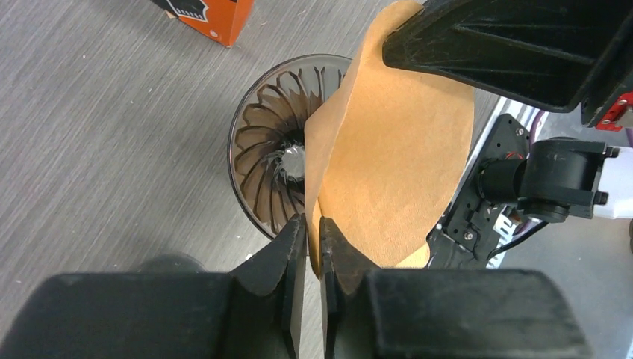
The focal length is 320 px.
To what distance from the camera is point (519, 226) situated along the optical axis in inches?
19.08

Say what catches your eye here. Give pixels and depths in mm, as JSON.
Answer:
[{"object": "dripper", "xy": [262, 157], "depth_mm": 196}, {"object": "filter", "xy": [395, 149], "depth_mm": 165}]

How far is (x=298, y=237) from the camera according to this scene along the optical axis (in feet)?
0.36

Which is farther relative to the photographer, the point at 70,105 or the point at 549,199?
the point at 549,199

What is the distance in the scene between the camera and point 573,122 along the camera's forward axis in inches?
20.22

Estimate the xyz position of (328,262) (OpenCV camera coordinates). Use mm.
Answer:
(3, 22, 88)

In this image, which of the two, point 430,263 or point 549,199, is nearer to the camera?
point 549,199

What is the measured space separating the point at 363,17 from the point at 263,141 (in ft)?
0.95

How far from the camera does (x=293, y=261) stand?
0.295ft

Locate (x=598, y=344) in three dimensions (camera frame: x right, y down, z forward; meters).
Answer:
(0.470, 0.271, 0.533)

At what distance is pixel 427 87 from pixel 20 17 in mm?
369

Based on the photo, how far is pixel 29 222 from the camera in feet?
0.98

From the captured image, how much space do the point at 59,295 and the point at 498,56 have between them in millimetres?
149

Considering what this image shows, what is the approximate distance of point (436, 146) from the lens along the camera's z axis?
16.5 centimetres

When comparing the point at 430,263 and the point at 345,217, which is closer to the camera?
the point at 345,217

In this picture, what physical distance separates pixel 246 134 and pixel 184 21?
9.23 inches

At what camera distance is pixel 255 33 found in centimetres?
36.1

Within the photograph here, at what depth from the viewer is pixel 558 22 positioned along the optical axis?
11.0cm
